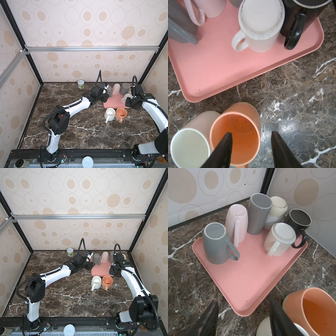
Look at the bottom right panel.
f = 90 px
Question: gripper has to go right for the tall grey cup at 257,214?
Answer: yes

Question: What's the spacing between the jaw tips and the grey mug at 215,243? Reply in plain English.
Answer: The gap is 6.5 inches.

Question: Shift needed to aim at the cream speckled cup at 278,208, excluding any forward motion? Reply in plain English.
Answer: Adjust 4.9 inches right and 2.6 inches up.

